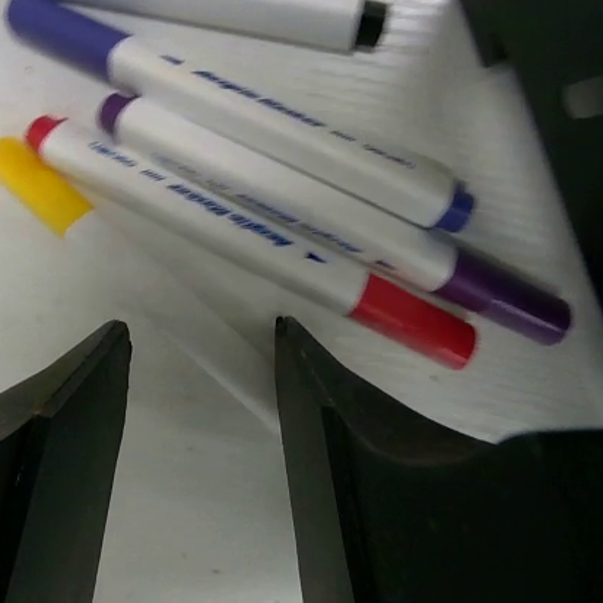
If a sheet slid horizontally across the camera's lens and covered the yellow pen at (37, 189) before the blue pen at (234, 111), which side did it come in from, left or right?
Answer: left
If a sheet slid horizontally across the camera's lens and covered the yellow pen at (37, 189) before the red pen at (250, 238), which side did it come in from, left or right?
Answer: left
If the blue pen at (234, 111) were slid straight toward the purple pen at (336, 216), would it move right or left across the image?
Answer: right
